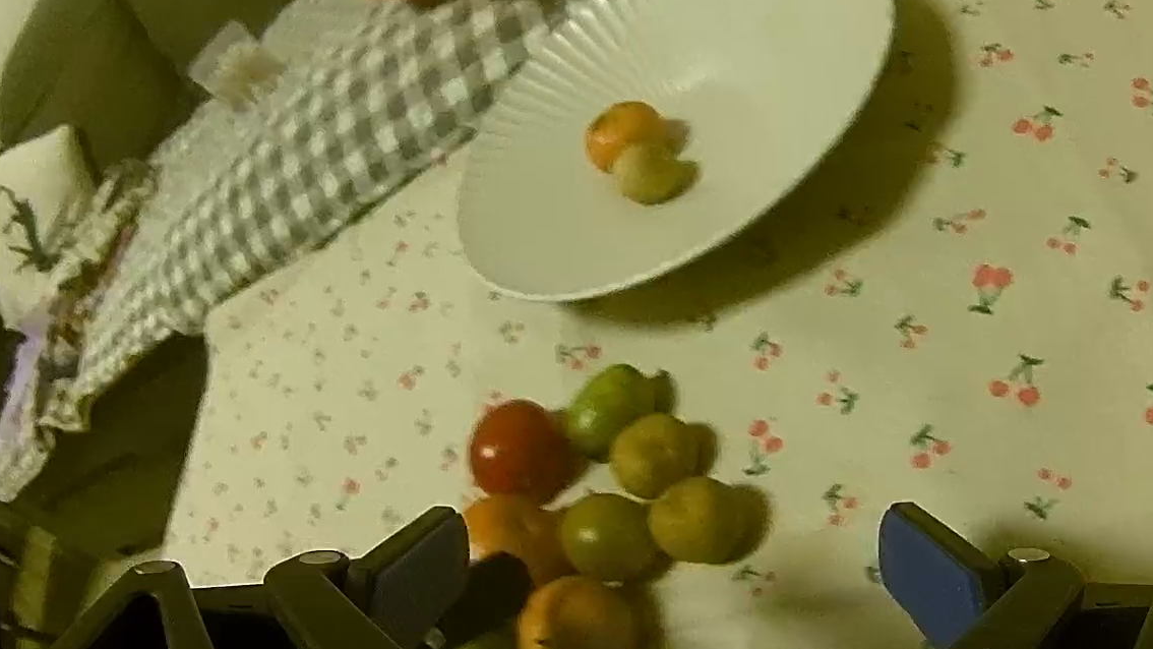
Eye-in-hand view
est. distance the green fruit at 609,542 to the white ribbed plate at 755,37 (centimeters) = 22.8
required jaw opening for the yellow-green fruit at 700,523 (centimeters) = 2.9
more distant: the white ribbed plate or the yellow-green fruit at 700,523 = white ribbed plate
